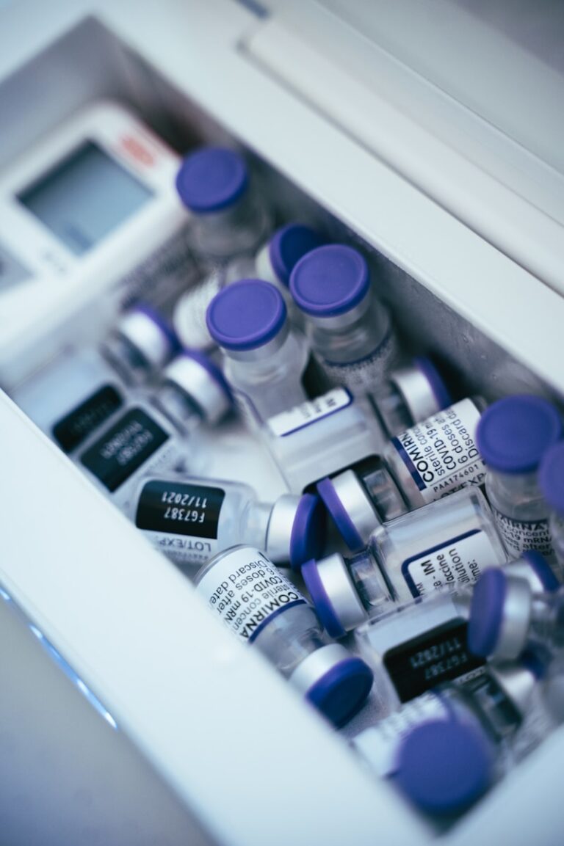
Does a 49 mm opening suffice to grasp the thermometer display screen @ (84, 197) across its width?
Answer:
Yes.
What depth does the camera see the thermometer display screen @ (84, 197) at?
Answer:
249 mm.
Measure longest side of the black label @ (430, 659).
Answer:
14 mm.
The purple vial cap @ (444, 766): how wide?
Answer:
15 mm.
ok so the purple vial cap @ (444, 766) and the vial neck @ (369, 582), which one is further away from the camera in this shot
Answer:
The vial neck.
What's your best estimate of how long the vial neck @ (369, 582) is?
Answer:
11 mm.
